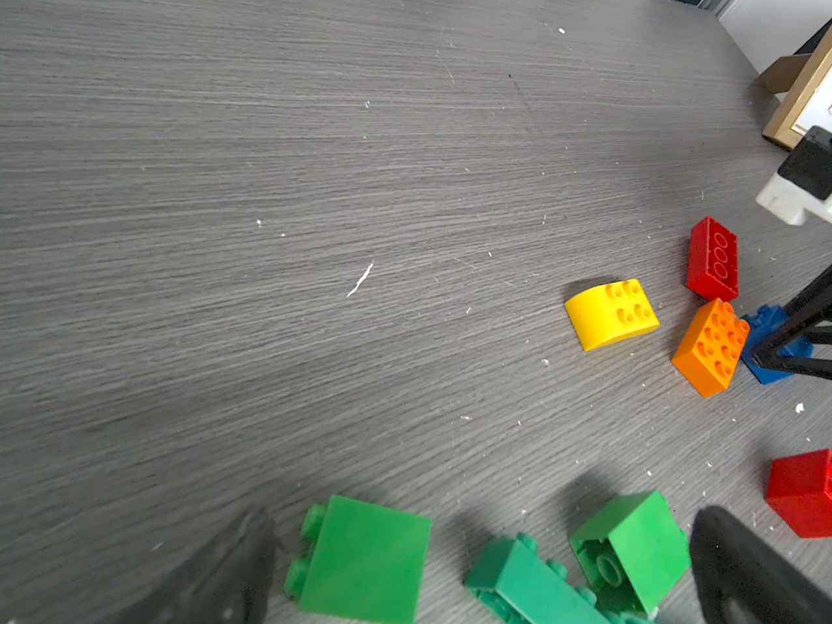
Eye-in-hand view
The along-axis distance from the fingertips to the green square brick near (357, 578) works out to 3 cm.
I need to move sideways to line up with the green square brick near (357, 578), and the move is 4 cm to the left.
